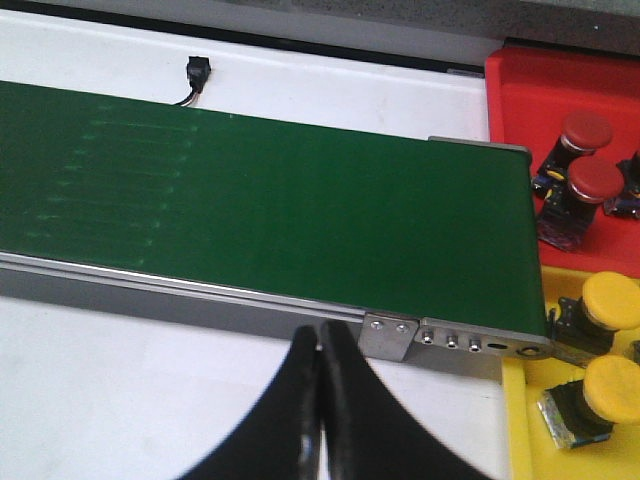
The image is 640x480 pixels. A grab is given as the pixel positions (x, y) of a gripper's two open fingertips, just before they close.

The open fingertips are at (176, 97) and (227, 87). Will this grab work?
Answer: No

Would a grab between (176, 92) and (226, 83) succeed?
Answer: No

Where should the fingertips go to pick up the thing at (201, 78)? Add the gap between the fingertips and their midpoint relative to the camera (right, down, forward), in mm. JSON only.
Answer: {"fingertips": [[178, 77], [219, 80]], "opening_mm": 42, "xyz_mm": [-120, -152, 503]}

